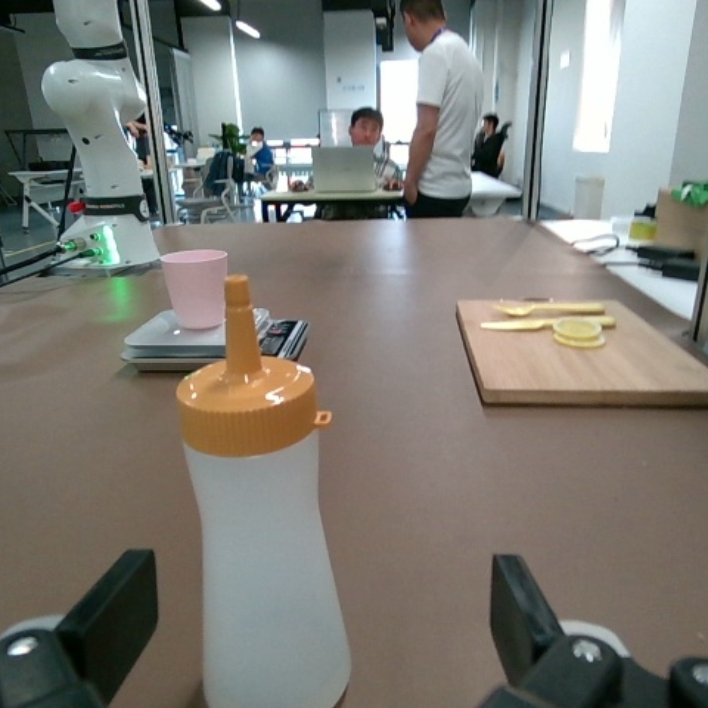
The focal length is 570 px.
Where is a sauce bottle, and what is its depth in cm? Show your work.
Location: (260, 547)
Endpoints: (196, 499), (318, 488)
Span in pixels = √((318 - 196)² + (499 - 488)²) = 122 px
Real span ≈ 4.8 cm
Depth = focal length × real span / span in pixels = 570 × 4.8 / 122 = 22.4 cm
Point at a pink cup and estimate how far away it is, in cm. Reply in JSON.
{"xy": [195, 286], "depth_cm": 65.0}
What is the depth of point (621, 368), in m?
0.600
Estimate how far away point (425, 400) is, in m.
0.571
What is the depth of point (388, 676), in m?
0.276
